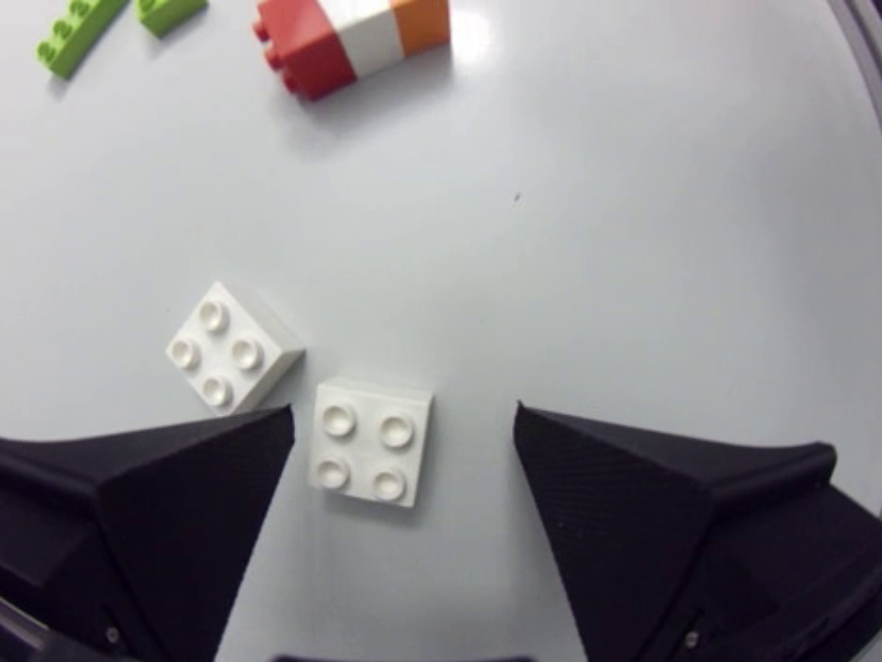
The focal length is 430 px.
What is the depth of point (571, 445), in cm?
8.1
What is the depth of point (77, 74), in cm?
16.4
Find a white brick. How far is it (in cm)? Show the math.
Pixel: (374, 445)
Edges: (314, 432), (422, 450)
Size in the image = √((422 - 314)² + (450 - 432)²) = 109 px
Physical size ≈ 3.0 cm
Distance from the camera = focal length · physical size / size in the image = 430 · 3.0 / 109 = 11.8 cm
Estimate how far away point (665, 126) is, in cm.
12.2
